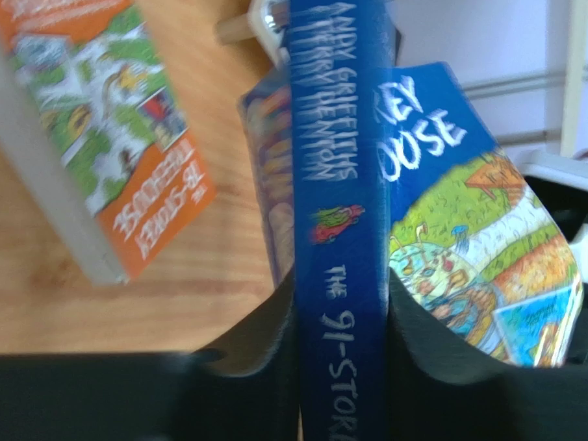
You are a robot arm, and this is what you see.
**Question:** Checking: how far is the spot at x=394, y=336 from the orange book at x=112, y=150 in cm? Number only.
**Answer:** 26.2

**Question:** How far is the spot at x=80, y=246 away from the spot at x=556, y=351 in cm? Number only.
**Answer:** 28.0

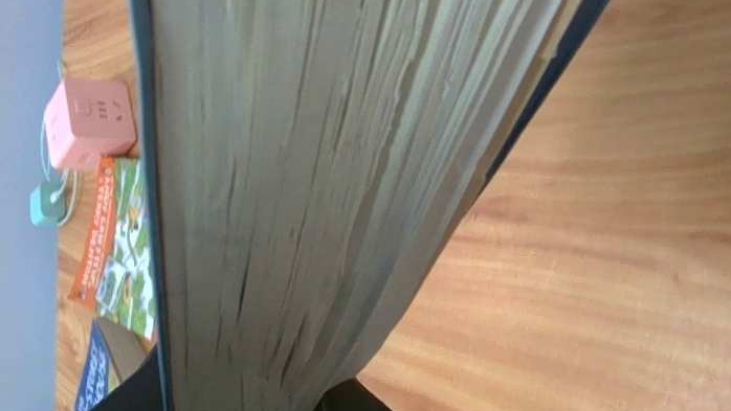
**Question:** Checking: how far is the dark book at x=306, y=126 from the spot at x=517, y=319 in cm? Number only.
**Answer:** 23.8

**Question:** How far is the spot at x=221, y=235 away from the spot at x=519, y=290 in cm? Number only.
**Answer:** 23.7

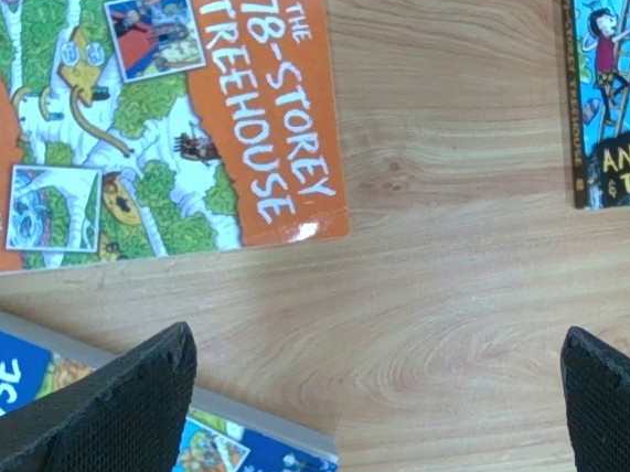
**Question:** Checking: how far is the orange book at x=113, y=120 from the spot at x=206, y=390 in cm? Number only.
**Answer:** 14.3

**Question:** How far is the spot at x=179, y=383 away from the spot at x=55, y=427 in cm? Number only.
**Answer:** 4.5

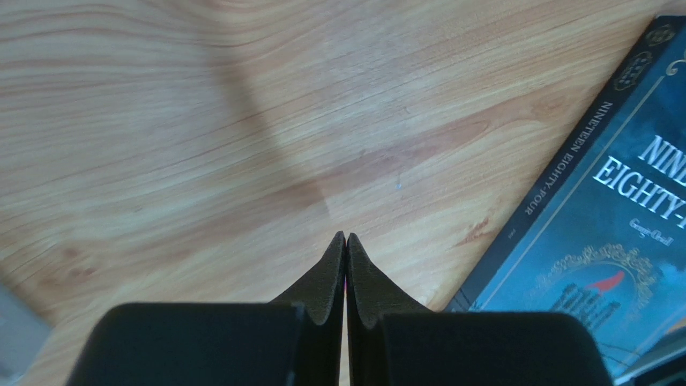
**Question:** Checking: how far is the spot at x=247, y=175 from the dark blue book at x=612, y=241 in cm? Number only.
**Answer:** 20.1

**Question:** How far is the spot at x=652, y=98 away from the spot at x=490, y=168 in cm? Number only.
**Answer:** 7.8

